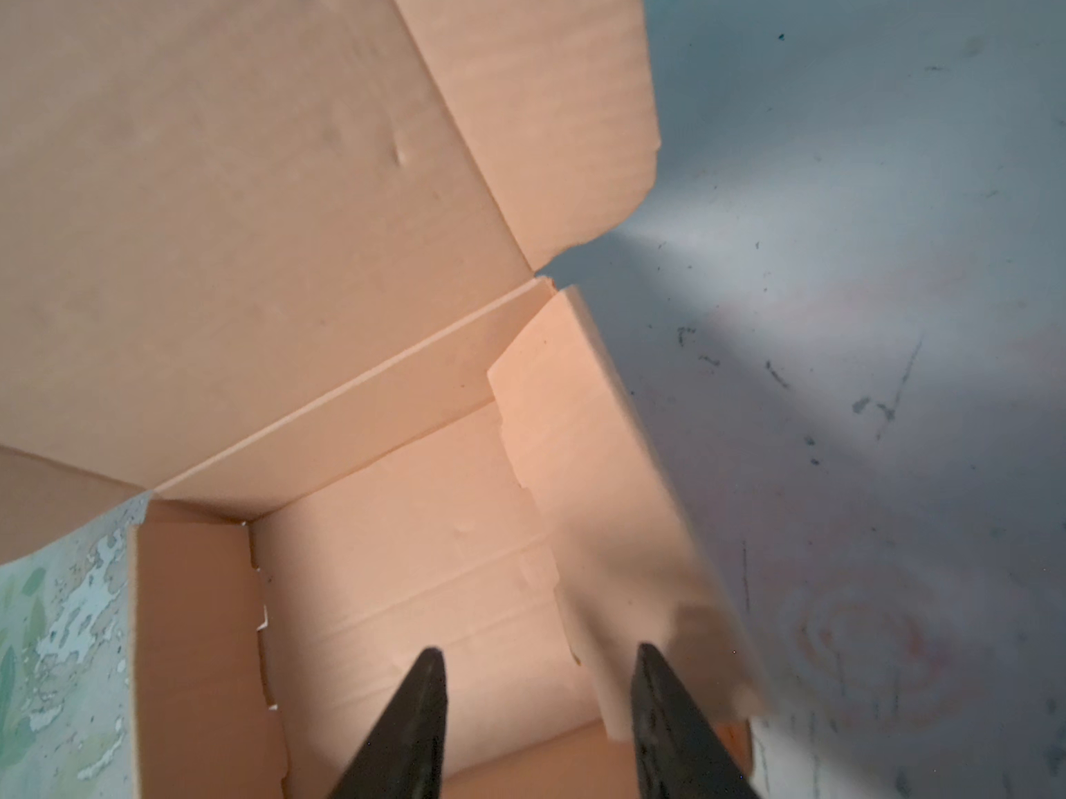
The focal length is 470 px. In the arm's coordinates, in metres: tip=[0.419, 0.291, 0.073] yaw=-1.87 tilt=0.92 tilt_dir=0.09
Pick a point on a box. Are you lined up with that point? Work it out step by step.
Box: at (222, 198)
Where the gripper would land if it went straight down: (582, 653)
Error right in the image ≈ -0.028 m
Error up in the image ≈ 0.074 m
Image right, in the arm's axes = (cos(yaw), sin(yaw)) = (cos(-1.87), sin(-1.87)) = (-0.295, -0.956)
Image up, in the arm's axes = (-sin(yaw), cos(yaw)) = (0.956, -0.295)
Move = error right · image right + error up · image up = -0.028 · (-0.295, -0.956) + 0.074 · (0.956, -0.295) = (0.079, 0.005) m
Target = tip + move = (0.419, 0.291) + (0.079, 0.005) = (0.498, 0.296) m
Distance to move = √(0.079² + 0.005²) = 0.079 m
Lined up (within 0.02 m)? 0.079 ≥ 0.02, so no
